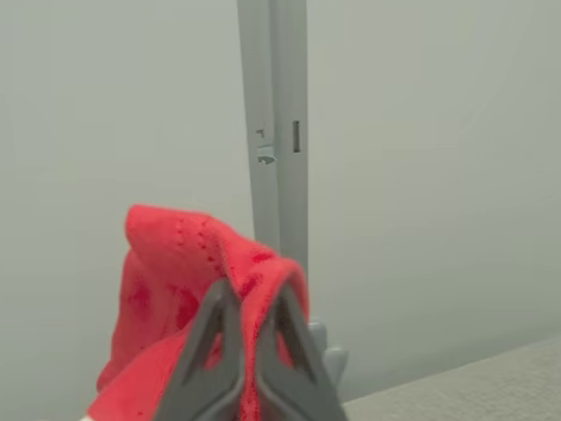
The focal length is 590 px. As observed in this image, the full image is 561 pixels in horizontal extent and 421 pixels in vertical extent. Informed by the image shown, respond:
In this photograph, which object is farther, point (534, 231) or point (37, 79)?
point (534, 231)

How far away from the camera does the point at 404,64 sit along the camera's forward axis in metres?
0.64

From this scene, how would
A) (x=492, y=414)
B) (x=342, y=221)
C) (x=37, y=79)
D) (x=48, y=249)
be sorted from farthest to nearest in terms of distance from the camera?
(x=342, y=221), (x=48, y=249), (x=37, y=79), (x=492, y=414)

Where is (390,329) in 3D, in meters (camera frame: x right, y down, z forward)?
(0.142, 0.158, 0.768)

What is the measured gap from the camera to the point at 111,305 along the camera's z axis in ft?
1.93

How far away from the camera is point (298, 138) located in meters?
0.62

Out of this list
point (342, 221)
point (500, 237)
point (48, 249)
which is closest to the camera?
point (48, 249)

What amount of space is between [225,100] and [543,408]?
0.38 m

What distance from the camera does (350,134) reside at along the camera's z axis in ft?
2.12

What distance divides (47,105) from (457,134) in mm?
450

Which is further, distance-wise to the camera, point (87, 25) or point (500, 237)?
point (500, 237)

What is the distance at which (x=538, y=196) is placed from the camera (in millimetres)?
777

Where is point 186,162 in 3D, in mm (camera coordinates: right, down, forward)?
(-94, -46, 574)

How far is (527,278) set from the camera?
32.42 inches

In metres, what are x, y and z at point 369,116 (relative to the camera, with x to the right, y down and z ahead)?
(0.094, -0.100, 0.648)

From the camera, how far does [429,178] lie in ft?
2.31

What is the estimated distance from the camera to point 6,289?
0.54 m

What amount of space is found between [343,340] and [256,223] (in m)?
0.22

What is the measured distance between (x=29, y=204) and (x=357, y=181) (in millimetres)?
352

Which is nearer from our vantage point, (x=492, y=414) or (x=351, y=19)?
(x=492, y=414)

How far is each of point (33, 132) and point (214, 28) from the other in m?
0.19

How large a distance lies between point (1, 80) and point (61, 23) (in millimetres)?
71

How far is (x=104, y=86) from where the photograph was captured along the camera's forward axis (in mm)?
522
